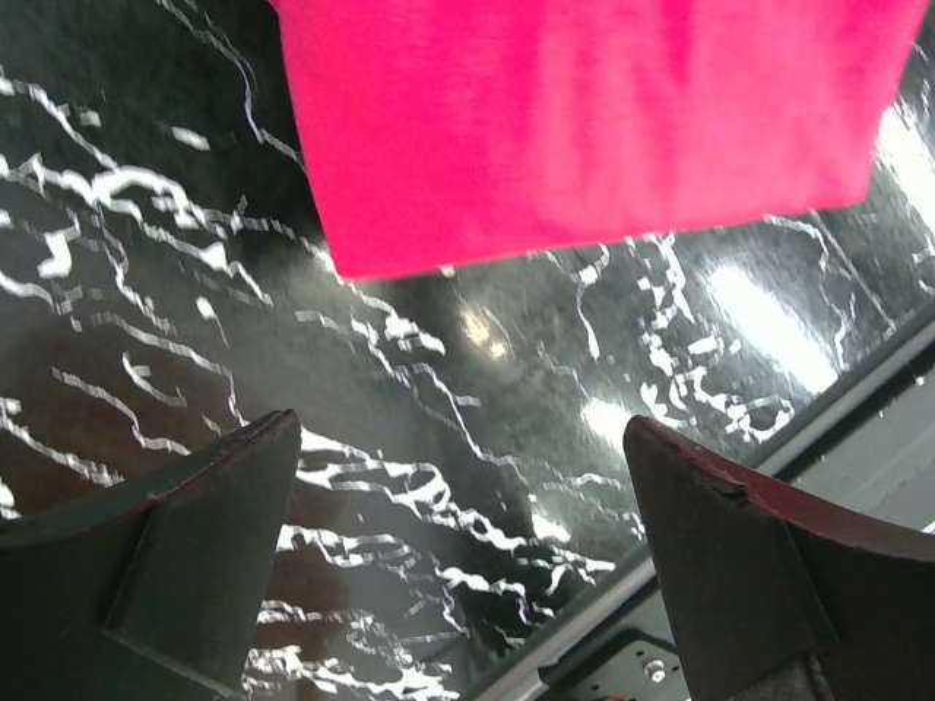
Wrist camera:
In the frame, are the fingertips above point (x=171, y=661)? Yes.
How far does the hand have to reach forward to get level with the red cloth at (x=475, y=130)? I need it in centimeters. Approx. 7.1 cm.
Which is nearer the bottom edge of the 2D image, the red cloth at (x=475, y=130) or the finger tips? The finger tips.
